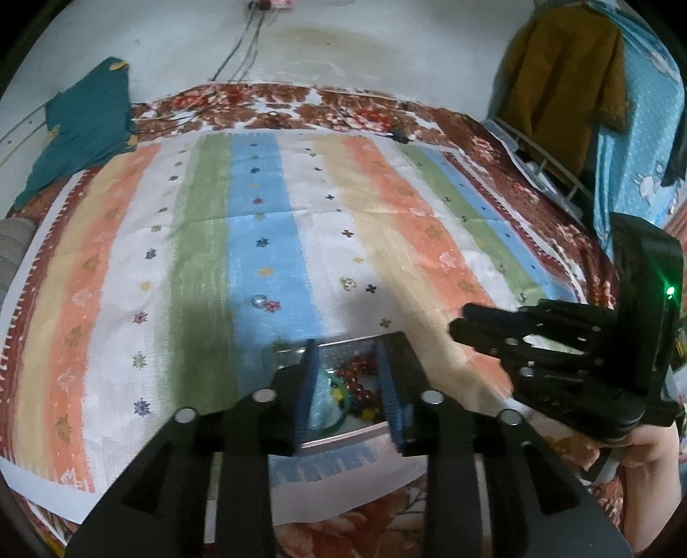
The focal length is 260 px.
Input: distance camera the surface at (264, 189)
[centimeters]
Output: around 48.2 cm
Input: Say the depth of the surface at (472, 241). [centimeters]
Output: around 53.8 cm
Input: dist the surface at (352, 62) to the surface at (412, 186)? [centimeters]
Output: around 67.4 cm
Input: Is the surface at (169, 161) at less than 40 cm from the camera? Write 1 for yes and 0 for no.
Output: 0
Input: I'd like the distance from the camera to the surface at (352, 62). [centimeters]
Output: around 77.7 cm
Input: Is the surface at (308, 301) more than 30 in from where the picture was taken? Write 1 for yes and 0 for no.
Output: 0
